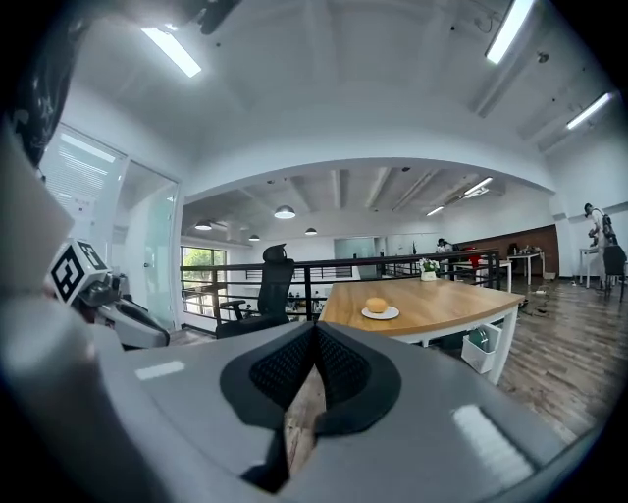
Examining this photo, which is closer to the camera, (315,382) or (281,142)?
(315,382)

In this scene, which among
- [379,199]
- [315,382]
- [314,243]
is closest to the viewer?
[315,382]

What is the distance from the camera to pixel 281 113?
173.0cm

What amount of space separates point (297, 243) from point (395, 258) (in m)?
6.13

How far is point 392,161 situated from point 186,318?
3793 mm

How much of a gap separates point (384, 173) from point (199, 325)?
5805 mm

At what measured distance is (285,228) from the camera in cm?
727.5

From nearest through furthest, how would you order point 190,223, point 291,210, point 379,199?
point 291,210 < point 190,223 < point 379,199

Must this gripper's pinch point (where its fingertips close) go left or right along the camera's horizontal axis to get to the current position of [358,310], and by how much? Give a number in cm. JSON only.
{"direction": "right", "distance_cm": 19.6}

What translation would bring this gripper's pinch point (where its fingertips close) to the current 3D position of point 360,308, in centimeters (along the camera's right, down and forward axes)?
(21.1, 22.7, 53.7)

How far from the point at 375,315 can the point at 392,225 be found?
24.225 feet

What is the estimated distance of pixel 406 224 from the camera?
6620 mm

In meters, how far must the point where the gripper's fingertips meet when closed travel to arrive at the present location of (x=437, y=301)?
0.80

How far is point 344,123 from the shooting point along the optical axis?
158.9 cm

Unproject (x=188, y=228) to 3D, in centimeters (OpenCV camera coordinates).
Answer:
(-464.6, -74.2, 436.0)

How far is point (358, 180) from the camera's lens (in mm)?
4832

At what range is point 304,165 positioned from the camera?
5.483 ft

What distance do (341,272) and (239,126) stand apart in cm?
713.9

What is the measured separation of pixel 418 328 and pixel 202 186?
2.99 meters

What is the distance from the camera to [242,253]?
24.210ft

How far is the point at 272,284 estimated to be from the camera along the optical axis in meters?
1.28

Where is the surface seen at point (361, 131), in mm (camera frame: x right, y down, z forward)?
(572, -1504, 1553)

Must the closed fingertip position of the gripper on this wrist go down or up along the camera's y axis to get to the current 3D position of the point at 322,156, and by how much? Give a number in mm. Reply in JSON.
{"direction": "up", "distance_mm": 1171}

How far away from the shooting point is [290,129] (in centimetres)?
170.6

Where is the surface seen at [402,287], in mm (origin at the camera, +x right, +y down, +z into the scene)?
(643, 288, 996)
